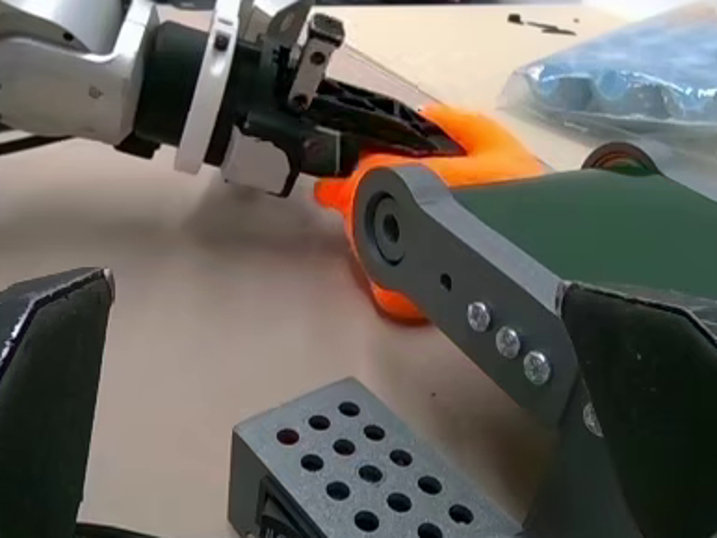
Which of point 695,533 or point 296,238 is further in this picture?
point 296,238

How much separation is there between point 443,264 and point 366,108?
129mm

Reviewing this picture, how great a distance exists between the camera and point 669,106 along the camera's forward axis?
0.443 metres

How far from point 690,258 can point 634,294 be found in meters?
0.131

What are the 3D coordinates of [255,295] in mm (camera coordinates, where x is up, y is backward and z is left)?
(-11, -287, 41)

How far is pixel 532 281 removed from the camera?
17.6cm

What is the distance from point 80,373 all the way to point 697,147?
1.439 ft

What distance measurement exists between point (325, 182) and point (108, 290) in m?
0.217

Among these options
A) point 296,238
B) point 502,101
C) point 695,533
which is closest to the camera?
point 695,533

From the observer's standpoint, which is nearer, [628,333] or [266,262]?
[628,333]

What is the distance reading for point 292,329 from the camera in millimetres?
271

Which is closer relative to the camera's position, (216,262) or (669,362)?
(669,362)

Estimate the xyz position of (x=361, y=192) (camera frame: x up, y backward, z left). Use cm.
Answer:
(2.4, -22.5, 0.0)

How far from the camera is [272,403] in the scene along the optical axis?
237mm

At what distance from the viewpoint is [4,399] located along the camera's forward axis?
62 millimetres

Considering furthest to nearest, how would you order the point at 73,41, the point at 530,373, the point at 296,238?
the point at 296,238, the point at 73,41, the point at 530,373

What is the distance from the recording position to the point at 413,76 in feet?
1.804

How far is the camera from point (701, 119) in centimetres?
43.3

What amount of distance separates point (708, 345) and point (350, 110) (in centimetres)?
24.1

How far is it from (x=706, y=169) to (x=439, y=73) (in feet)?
0.676

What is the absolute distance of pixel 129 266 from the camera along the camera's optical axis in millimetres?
290

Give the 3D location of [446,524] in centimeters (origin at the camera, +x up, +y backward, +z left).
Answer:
(-5.6, -16.2, -1.9)

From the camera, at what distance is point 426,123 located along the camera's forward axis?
1.068 ft
